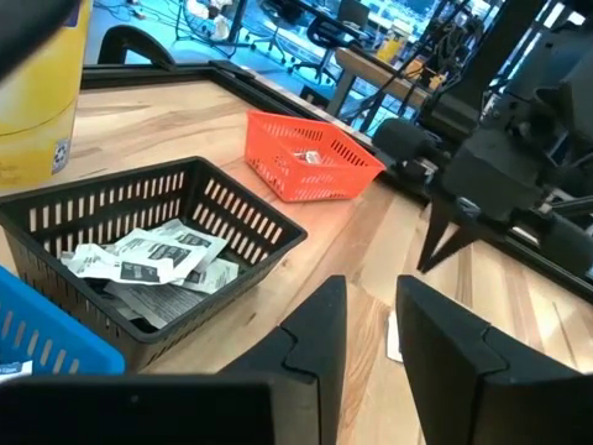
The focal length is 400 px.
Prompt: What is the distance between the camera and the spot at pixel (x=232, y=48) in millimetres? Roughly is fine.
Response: 4041 millimetres

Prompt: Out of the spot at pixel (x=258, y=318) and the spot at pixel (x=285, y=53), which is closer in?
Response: the spot at pixel (x=258, y=318)

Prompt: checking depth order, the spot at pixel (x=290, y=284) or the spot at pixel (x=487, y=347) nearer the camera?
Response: the spot at pixel (x=487, y=347)

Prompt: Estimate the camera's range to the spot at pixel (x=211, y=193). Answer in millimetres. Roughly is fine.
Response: 336 millimetres

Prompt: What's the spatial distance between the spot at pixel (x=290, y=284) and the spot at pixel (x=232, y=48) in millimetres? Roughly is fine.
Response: 4144 millimetres

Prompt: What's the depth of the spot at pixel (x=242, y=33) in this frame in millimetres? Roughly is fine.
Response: 4021 millimetres

